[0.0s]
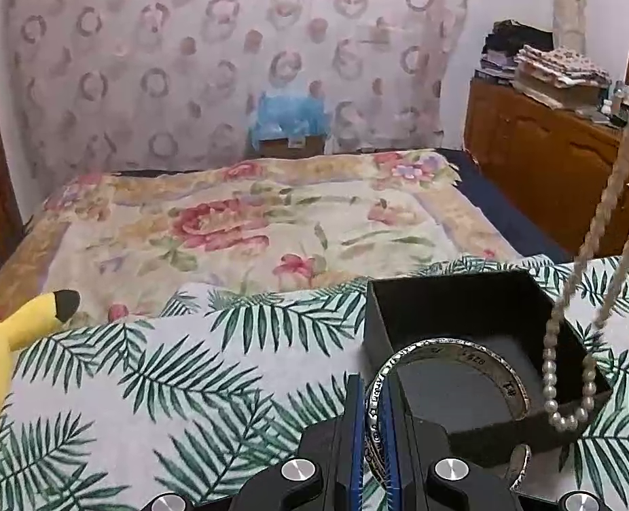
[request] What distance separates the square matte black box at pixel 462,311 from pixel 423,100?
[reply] Somewhere around 1.98 m.
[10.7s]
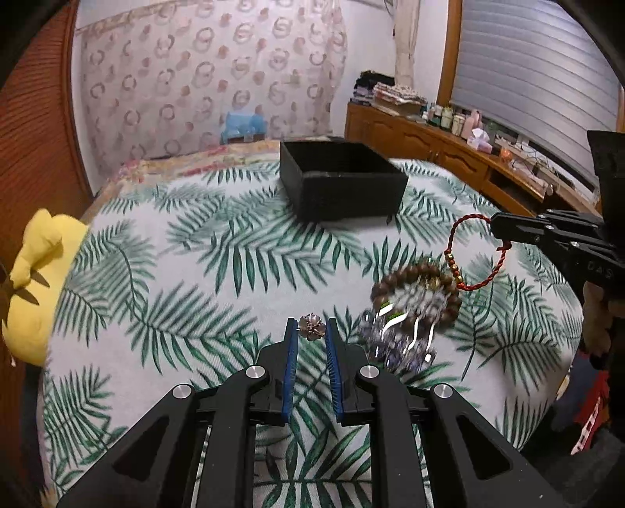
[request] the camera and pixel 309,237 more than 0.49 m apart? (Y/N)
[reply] N
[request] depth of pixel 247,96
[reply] 1.60 m, roughly.
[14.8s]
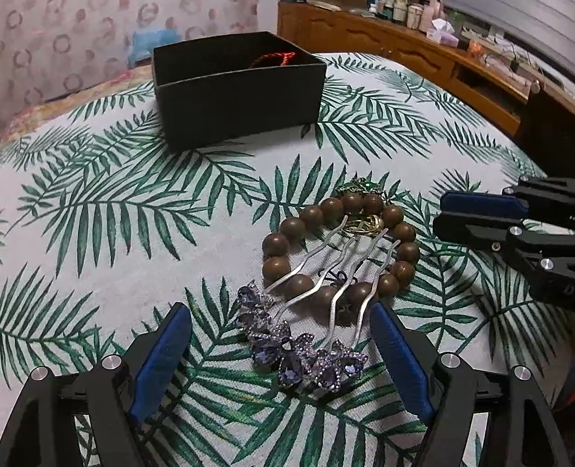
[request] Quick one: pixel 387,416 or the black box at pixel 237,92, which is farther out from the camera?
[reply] The black box at pixel 237,92, I'd say.
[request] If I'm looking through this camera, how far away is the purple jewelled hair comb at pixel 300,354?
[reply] Approximately 0.10 m.
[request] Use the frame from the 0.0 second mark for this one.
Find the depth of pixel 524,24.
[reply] Close to 1.81 m.
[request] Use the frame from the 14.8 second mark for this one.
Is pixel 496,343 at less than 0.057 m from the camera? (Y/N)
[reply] N
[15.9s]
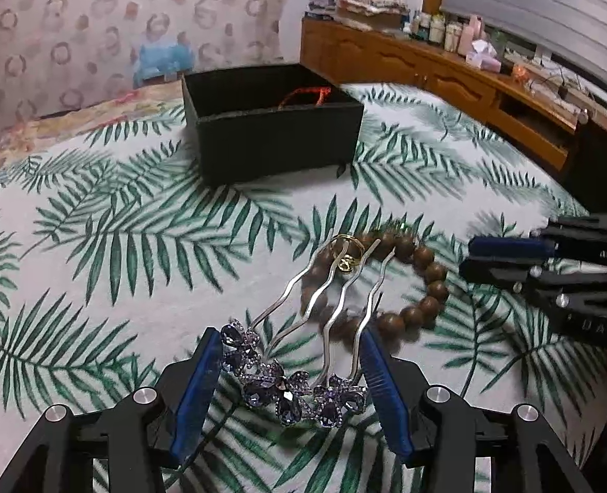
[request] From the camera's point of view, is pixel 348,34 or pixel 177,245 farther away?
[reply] Pixel 348,34 is the more distant one.
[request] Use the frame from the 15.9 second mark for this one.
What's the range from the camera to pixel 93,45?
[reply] Around 1.31 m.
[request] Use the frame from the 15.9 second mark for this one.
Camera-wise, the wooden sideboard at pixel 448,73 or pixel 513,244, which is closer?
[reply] Looks like pixel 513,244.
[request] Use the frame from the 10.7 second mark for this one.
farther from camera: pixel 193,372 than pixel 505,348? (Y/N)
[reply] N
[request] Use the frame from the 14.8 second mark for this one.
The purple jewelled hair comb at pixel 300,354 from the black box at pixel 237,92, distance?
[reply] About 0.17 m, straight-line.
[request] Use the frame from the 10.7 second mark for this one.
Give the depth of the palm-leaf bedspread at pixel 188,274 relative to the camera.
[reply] The depth is 0.20 m.
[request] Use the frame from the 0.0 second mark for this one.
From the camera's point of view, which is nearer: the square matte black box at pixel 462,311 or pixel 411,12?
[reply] The square matte black box at pixel 462,311 is nearer.
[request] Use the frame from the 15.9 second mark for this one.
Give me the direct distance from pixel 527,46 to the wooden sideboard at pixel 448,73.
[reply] I get 0.59 m.
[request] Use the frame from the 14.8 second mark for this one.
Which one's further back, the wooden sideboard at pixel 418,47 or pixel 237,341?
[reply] It's the wooden sideboard at pixel 418,47.
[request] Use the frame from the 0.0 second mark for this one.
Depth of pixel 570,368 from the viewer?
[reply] Its depth is about 0.23 m.
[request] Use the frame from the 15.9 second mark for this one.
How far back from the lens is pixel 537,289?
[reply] The depth is 0.13 m.
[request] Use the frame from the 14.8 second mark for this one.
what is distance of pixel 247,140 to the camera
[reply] 0.21 m or so.
